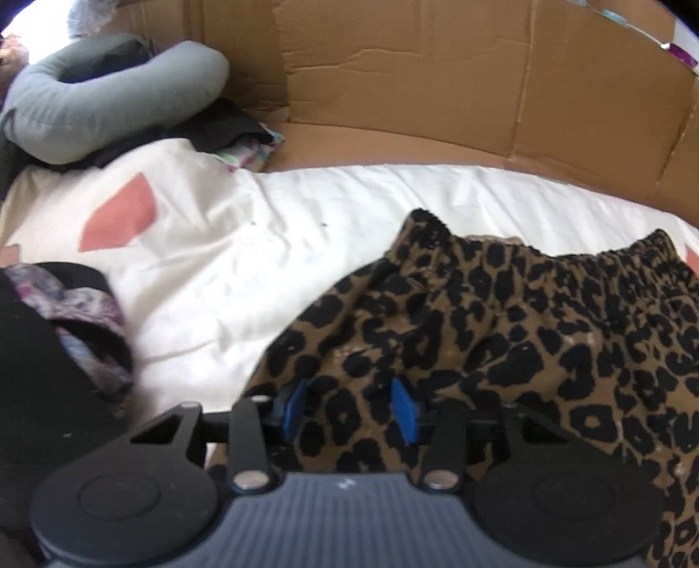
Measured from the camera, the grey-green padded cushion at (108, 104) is one hundred eighty-one millimetres away.
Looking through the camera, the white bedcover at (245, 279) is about two hundred millimetres away.
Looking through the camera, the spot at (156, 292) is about one hundred eighty-six millimetres away.
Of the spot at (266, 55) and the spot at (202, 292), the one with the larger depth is the spot at (266, 55).
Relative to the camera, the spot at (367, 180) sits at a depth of two hundred fifty-three millimetres.
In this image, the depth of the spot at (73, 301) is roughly one hundred forty-three millimetres.
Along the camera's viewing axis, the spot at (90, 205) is one hundred eighty-four millimetres out.
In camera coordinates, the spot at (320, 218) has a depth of two hundred twenty-eight millimetres.
